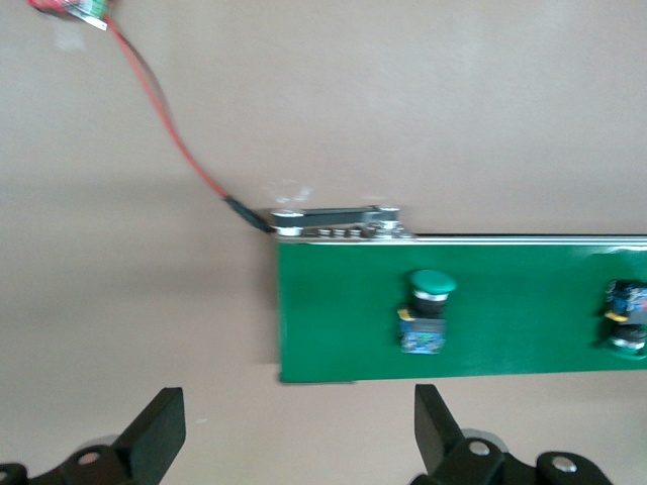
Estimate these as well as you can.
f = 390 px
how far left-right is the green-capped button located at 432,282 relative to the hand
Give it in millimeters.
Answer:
Roughly 112 millimeters to the right for the green-capped button located at 432,282.
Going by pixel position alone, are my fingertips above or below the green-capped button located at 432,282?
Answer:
In the photo, the fingertips are below the green-capped button located at 432,282.
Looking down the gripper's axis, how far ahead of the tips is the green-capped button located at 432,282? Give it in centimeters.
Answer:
That'd be 21.7 centimeters.
